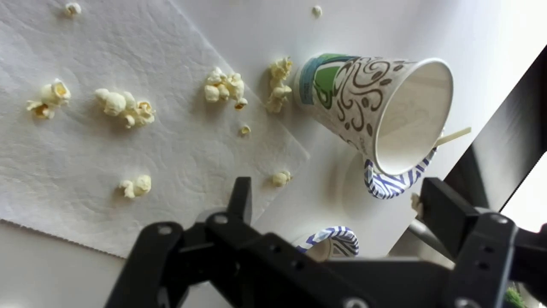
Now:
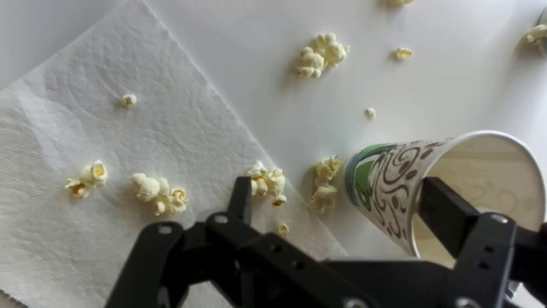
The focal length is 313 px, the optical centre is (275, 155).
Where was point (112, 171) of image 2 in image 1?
[71, 89]
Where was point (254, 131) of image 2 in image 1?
[208, 37]
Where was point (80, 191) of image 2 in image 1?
[45, 111]
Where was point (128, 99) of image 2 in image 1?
[72, 9]
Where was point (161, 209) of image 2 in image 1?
[131, 122]
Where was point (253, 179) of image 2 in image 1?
[214, 86]
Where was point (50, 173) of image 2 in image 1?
[5, 96]
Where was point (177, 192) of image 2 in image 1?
[144, 104]
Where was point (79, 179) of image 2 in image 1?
[41, 100]
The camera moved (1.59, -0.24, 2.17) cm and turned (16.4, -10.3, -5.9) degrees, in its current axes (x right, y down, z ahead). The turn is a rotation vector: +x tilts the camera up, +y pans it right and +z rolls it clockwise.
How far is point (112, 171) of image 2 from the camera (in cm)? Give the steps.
In image 1: (71, 89)
Lens distortion: small
With the camera's turn undone = (71, 89) rotated by (-16.4, 10.3, 5.9) degrees = (150, 166)
Parallax in x = 150 − 112 = 38 px
Pixels from centre = 150 − 275 = -125 px
Depth = (focal length × move right − pixels from centre × move ahead) ÷ parallax = (313 × 1.59 − (-125) × 2.17) ÷ 38 = (497.67 − (-271.25)) ÷ 38 = 768.92 ÷ 38 = 20.2 cm
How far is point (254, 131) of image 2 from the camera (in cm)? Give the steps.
In image 1: (208, 37)
Lens distortion: small
With the camera's turn undone = (208, 37) rotated by (-16.4, 10.3, 5.9) degrees = (275, 130)
Parallax in x = 275 − 254 = 21 px
Pixels from centre = 275 − 275 = 0 px
Depth = (focal length × move right − pixels from centre × move ahead) ÷ parallax = (313 × 1.59 − 0 × 2.17) ÷ 21 = (497.67 − 0) ÷ 21 = 497.67 ÷ 21 = 23.7 cm
